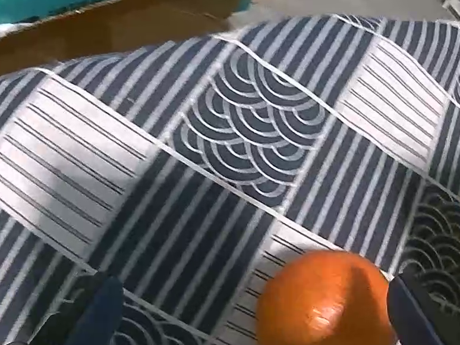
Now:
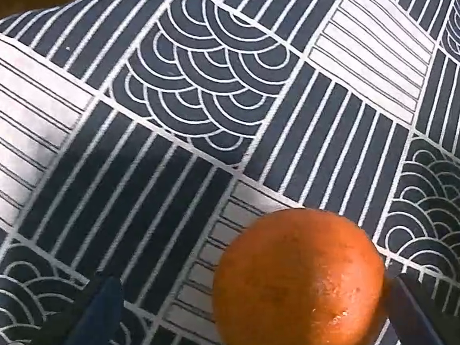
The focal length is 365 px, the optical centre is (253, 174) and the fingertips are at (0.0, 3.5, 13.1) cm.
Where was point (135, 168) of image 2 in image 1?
[193, 209]
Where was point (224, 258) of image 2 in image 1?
[267, 287]
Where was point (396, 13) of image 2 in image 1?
[414, 69]
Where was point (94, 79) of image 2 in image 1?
[156, 129]
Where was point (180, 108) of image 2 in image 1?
[231, 158]
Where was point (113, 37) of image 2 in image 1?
[172, 92]
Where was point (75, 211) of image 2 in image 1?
[139, 246]
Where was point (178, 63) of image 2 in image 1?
[229, 117]
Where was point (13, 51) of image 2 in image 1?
[78, 98]
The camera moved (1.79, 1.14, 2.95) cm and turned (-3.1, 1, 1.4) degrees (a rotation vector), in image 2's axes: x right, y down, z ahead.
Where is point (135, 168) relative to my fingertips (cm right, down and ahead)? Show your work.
Match in image 1: (193, 209)
Lens distortion: too large to triangulate
Depth by eye ~ 15.3 cm
Right of the camera ~ -5.1 cm
Down from the camera ~ -0.3 cm
From the fingertips = (right, down, depth) - fingertips = (-5.1, -0.3, 15.3) - (0.0, 3.5, 13.1) = (-5.1, -3.8, 2.2) cm
Between the fingers? no
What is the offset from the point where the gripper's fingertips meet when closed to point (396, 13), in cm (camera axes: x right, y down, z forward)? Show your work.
Match in image 1: (414, 69)
Lens distortion: too large to triangulate
Depth by eye ~ 20.1 cm
Right of the camera ~ 9.0 cm
Down from the camera ~ -10.1 cm
From the fingertips = (right, down, depth) - fingertips = (9.0, -10.1, 20.1) - (0.0, 3.5, 13.1) = (9.0, -13.6, 7.0) cm
Between the fingers? no
